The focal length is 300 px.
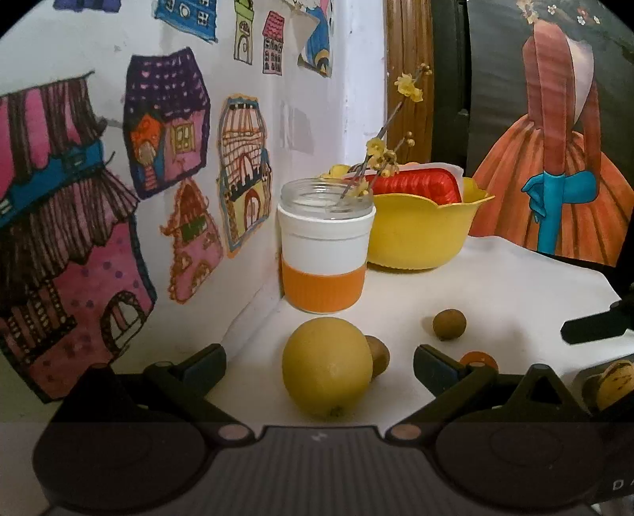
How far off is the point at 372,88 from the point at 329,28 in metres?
0.141

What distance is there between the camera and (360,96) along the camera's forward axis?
0.419 metres

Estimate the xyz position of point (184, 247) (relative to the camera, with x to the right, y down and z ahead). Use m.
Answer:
(-0.066, -0.014, 0.132)

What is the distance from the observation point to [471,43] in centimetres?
44.7

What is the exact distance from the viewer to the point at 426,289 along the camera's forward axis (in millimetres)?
308

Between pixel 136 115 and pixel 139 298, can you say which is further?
pixel 139 298

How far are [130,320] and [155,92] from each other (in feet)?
0.320

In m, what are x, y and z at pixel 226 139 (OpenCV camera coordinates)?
(-0.056, -0.081, 0.156)

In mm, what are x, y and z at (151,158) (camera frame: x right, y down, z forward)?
(-70, -48, 101)

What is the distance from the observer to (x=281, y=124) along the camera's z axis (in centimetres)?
23.4

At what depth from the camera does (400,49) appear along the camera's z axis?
354 millimetres

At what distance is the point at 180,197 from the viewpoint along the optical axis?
0.125m

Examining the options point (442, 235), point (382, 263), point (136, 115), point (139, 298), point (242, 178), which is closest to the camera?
point (136, 115)

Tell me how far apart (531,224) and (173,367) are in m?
0.807

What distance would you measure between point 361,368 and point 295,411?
0.054 m

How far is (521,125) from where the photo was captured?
507 millimetres

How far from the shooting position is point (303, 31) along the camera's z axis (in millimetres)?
229

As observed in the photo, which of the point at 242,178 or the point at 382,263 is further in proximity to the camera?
the point at 382,263

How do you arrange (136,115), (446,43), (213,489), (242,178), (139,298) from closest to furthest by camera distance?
(213,489) → (136,115) → (139,298) → (242,178) → (446,43)

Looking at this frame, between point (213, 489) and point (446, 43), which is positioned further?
point (446, 43)

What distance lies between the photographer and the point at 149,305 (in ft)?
0.382

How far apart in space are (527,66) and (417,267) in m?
0.627

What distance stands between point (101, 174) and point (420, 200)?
239 mm
